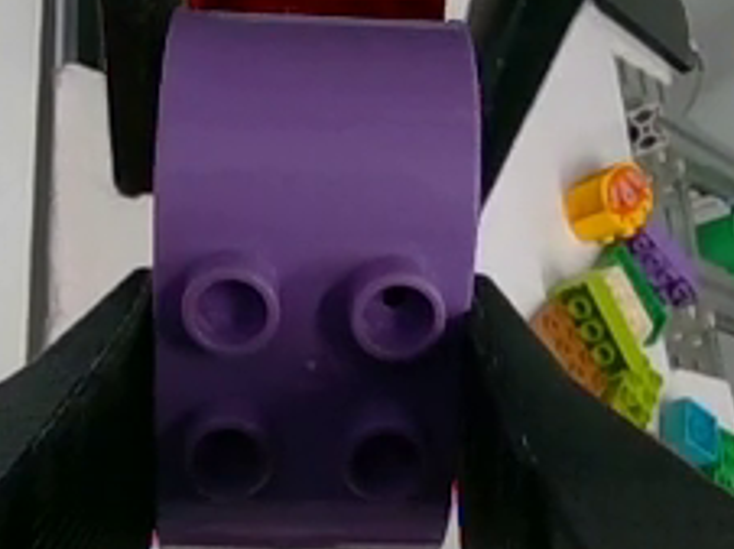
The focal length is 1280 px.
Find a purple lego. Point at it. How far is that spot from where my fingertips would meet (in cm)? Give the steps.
Where the fingertips would meet: pixel (311, 296), depth ≈ 14.9 cm
Purple lego: pixel (319, 138), depth ≈ 12.1 cm
Ahead = object depth - fingertip depth = 12.1 - 14.9 = -2.8 cm
Right of the fingertips ≈ 0.2 cm
Down from the fingertips ≈ -1.8 cm
Straight-line distance = sqrt(ahead^2 + right^2 + down^2) = sqrt((-2.8)^2 + 0.2^2 + (-1.8)^2) = 3.3 cm
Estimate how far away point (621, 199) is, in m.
0.845
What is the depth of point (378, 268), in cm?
11.9
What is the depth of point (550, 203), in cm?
81.8
